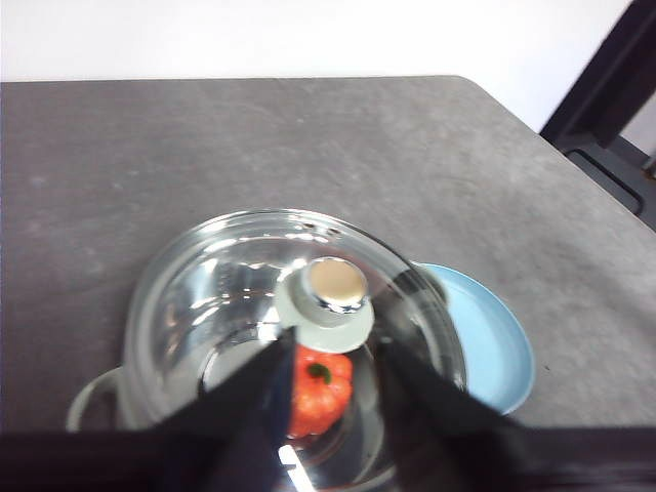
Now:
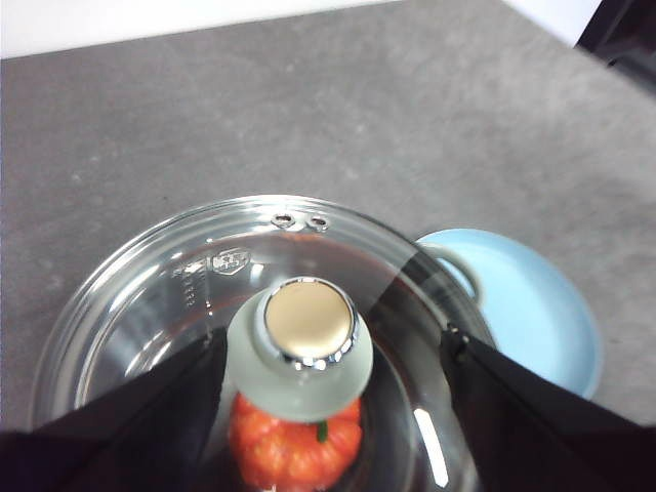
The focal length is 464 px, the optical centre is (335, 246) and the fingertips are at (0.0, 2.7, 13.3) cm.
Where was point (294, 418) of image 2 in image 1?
[318, 350]
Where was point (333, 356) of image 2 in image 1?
[349, 307]
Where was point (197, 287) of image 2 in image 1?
[229, 275]
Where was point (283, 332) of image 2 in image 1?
[320, 288]
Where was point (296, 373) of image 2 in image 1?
[324, 317]
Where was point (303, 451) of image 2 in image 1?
[311, 395]
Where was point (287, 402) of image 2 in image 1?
[313, 339]
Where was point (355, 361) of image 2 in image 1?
[360, 320]
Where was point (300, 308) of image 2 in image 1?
[332, 275]
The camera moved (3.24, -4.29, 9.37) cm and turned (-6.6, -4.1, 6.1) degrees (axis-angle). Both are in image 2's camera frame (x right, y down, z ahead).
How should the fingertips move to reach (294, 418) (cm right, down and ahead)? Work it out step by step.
In image 1: (318, 350)
Lens distortion: small
Without the rotation = (318, 350) rotated by (6.6, 4.1, -6.1) degrees = (359, 295)
Disparity in y = 295 - 418 = -123 px
Pixels from centre = 295 - 246 = 49 px
Depth = (focal length * move down - pixels from centre * move ahead) / disparity = (464 * (-4.29) - 49 * 9.37) / (-123) = (-1990.56 - 459.13) / (-123) = -2449.69 / (-123) = 19.9 cm
Right of the camera = (x - centre x) * depth / focal length = (294 - 335) * 19.9 / 464 = -1.8 cm
Down from the camera = (y - centre y) * depth / focal length = (418 - 246) * 19.9 / 464 = 7.4 cm
Offset = (right, down, depth) - fingertips = (-1.8, 7.4, 19.9) - (0.0, 2.7, 13.3) = (-1.8, 4.7, 6.6) cm
Would closing now pinch that exact spot? no
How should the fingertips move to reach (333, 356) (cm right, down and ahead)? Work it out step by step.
In image 1: (349, 307)
Lens distortion: small
Without the rotation = (349, 307) rotated by (6.6, 4.1, -6.1) degrees = (386, 250)
Disparity in y = 250 - 356 = -106 px
Pixels from centre = 250 - 246 = 4 px
Depth = (focal length * move down - pixels from centre * move ahead) / disparity = (464 * (-4.29) - 4 * 9.37) / (-106) = (-1990.56 - 37.48) / (-106) = -2028.04 / (-106) = 19.1 cm
Right of the camera = (x - centre x) * depth / focal length = (333 - 335) * 19.1 / 464 = -0.1 cm
Down from the camera = (y - centre y) * depth / focal length = (356 - 246) * 19.1 / 464 = 4.5 cm
Offset = (right, down, depth) - fingertips = (-0.1, 4.5, 19.1) - (0.0, 2.7, 13.3) = (-0.1, 1.8, 5.8) cm
Would closing now pinch that exact spot? no
